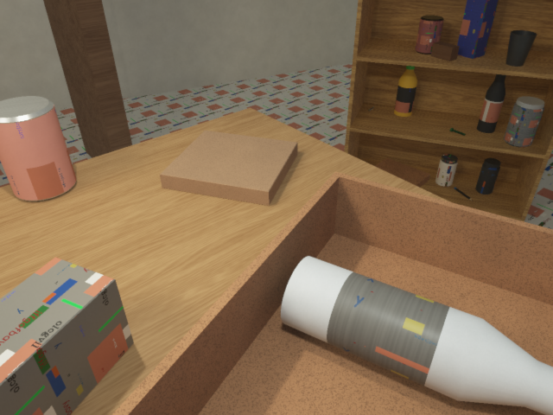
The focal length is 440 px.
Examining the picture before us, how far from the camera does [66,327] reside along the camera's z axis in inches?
11.45

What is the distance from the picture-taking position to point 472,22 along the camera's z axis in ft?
4.560

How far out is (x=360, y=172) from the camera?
597 mm

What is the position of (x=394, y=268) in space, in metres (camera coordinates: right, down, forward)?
(0.117, 0.060, 0.436)

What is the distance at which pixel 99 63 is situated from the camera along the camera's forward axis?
1540 mm

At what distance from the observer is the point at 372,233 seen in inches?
17.94

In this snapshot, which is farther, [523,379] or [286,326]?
[286,326]

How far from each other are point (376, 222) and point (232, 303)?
7.78 inches

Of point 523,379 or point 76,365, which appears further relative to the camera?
point 76,365

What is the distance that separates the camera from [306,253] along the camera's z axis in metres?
0.420

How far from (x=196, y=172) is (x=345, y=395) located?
332 millimetres

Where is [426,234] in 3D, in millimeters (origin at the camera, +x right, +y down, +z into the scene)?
(144, 26, 424)

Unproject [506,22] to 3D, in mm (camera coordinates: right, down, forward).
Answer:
(778, -623, 1489)

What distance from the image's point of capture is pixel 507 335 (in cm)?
36.8

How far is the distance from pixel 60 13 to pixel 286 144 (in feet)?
4.463

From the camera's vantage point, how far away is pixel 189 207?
0.531 m

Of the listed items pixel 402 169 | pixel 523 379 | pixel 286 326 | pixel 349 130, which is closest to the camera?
pixel 523 379

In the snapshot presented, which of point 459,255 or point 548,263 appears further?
point 459,255

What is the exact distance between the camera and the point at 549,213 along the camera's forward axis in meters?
1.614

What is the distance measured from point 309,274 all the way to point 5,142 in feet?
1.251

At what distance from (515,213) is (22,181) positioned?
1582 millimetres

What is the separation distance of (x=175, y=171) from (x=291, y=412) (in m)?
0.340

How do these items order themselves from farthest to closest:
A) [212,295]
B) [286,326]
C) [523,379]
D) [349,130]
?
[349,130]
[212,295]
[286,326]
[523,379]
